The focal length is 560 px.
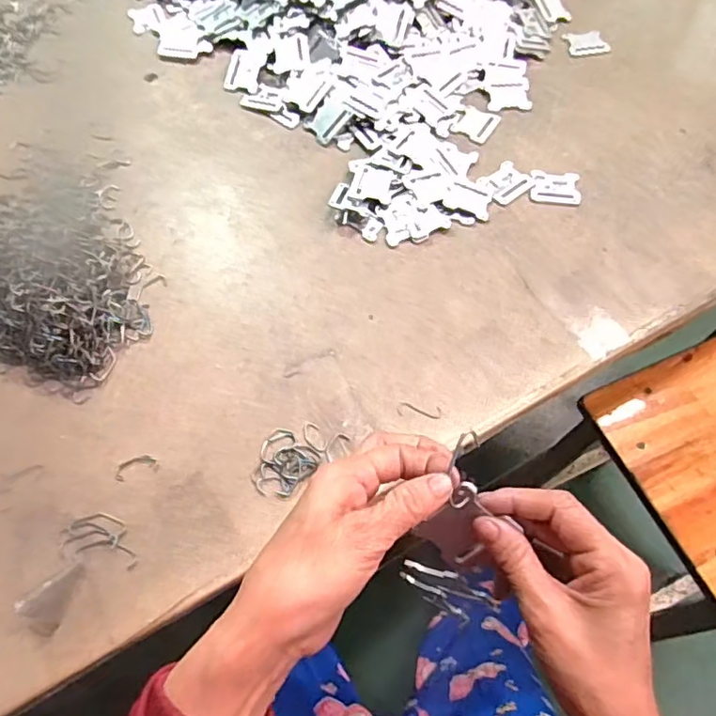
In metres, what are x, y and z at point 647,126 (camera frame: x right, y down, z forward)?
(0.335, -0.267, 0.651)

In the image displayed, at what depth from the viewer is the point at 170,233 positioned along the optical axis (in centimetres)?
58.7

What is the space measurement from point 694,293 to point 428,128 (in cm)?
33.0

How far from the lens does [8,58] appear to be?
2.328 ft

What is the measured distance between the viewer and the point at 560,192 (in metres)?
0.603

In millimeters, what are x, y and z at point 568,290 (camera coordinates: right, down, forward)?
(206, -66, 552)

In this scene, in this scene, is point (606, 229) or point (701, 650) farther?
point (701, 650)

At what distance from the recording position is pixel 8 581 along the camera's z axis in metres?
0.430

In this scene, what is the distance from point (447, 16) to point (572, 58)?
166mm

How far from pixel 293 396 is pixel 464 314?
0.180 m

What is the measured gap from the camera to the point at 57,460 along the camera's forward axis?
0.475 metres

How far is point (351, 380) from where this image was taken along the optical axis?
19.99 inches

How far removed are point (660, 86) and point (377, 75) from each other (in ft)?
1.139

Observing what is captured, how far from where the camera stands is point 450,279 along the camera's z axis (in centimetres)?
55.6

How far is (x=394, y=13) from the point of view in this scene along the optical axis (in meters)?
0.679

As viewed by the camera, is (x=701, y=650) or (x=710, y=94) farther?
(x=701, y=650)

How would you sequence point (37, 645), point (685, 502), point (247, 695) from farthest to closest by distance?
point (685, 502) > point (37, 645) > point (247, 695)

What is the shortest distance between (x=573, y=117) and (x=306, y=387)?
0.456 meters

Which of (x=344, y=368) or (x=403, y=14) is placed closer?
(x=344, y=368)

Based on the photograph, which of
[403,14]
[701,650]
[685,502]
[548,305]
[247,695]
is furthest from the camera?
[701,650]

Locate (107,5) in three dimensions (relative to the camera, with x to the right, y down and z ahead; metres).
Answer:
(-0.341, -0.480, 0.768)

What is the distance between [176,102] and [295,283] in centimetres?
30.9

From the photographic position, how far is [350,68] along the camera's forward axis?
664mm
